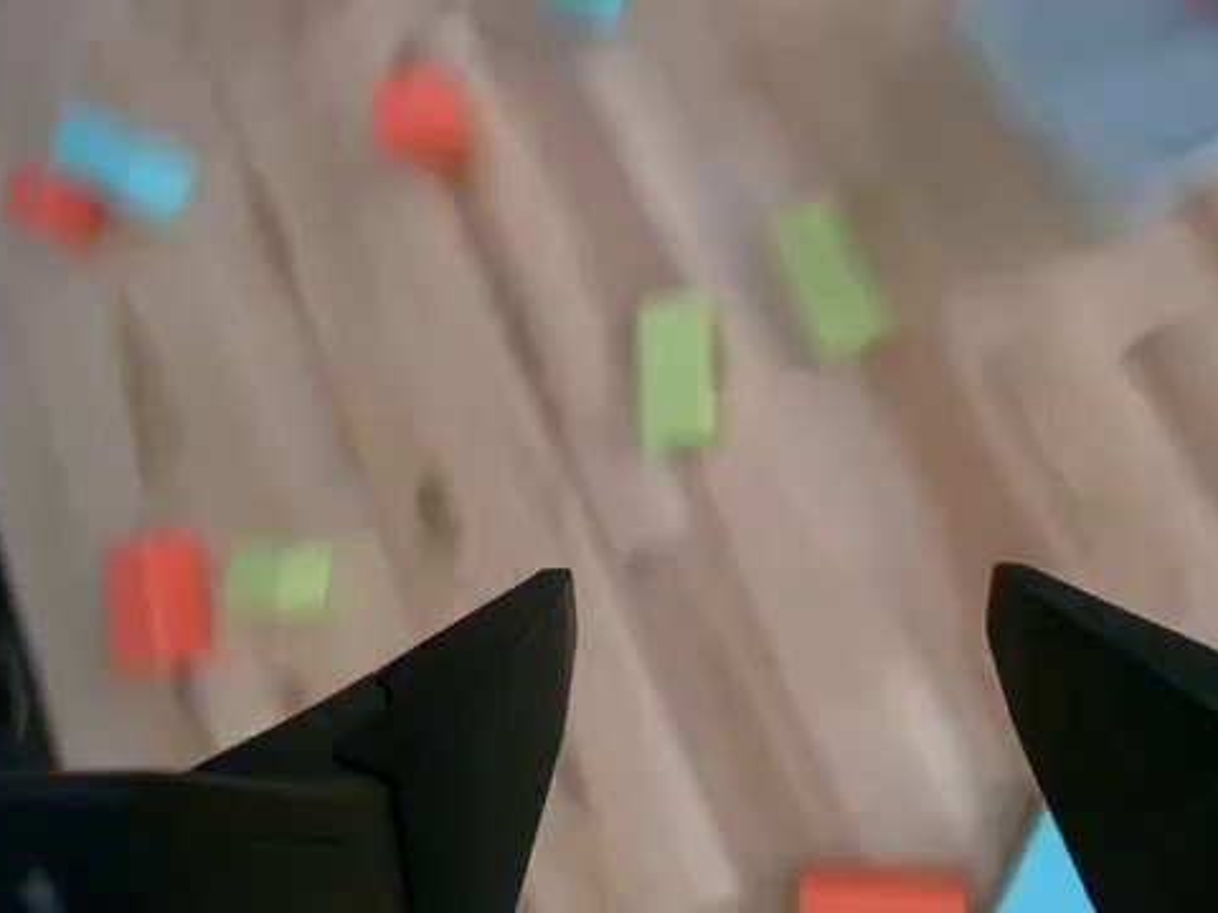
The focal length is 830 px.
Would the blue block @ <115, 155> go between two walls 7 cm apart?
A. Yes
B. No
A
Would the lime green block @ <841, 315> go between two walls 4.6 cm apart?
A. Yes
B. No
A
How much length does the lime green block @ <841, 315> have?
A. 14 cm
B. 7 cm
B
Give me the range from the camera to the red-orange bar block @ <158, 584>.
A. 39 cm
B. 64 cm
A
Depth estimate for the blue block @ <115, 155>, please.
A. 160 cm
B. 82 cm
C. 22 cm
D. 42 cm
D
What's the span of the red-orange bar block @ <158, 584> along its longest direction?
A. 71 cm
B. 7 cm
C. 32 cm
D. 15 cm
B
